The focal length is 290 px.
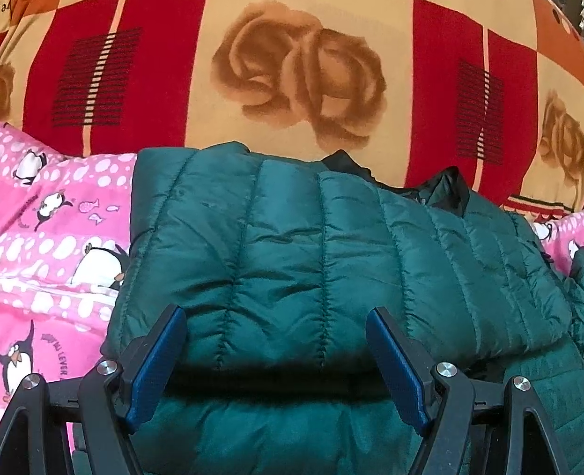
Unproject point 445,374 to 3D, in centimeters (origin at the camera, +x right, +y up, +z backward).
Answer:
(4.7, -4.1, -7.2)

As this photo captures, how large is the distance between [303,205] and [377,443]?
0.146m

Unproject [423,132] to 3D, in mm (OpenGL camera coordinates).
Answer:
(167, 132, -322)

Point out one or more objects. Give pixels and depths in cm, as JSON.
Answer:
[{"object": "rose-print blanket", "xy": [302, 50], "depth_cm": 28.3}]

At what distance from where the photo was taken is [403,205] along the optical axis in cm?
22.5

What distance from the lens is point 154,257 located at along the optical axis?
0.443ft

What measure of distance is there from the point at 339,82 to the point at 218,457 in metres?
0.351

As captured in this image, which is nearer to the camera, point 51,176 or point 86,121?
point 51,176

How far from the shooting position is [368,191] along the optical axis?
8.68 inches

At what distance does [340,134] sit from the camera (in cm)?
31.5

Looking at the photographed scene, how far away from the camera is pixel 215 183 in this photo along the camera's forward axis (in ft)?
0.602

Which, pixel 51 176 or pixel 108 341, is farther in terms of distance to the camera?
pixel 51 176

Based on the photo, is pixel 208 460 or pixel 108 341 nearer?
pixel 208 460

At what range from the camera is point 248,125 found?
0.302 m

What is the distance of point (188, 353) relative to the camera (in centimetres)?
11.4

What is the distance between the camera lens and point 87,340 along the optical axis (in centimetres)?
13.7

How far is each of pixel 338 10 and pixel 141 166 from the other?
0.290 m

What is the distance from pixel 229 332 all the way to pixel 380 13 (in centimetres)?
38.4
